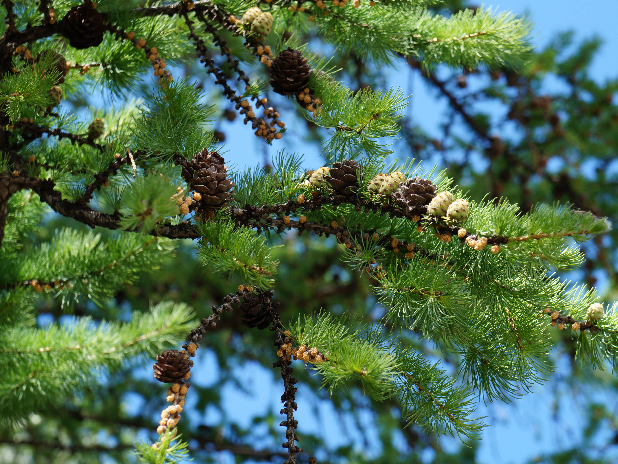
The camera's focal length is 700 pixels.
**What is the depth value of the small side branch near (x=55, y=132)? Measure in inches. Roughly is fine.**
roughly 17 in

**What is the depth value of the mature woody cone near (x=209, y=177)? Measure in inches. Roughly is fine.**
roughly 14 in

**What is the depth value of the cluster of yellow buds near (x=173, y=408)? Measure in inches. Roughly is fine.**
roughly 13 in

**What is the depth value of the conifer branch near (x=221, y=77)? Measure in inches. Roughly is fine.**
roughly 16 in

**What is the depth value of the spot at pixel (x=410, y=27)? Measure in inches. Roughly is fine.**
roughly 18 in

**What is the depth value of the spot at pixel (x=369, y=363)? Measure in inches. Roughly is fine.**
roughly 13 in

